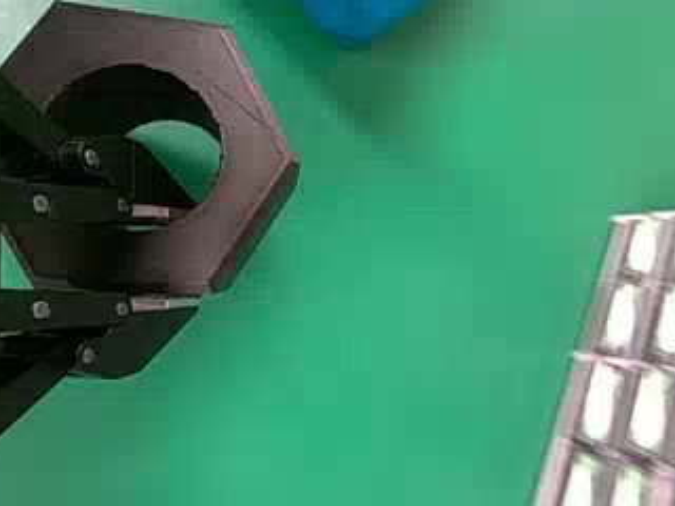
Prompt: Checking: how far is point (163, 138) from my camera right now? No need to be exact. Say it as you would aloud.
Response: Twenty-three centimetres.

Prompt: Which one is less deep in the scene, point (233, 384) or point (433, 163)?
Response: Point (233, 384).

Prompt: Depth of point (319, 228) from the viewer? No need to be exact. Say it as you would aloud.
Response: Twenty-seven centimetres.

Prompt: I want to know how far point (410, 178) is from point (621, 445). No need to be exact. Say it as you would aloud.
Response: Twenty-seven centimetres.

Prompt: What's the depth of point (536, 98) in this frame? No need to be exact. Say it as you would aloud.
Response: Thirty-nine centimetres.

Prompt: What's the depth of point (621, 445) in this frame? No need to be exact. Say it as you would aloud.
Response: Thirty-three centimetres.

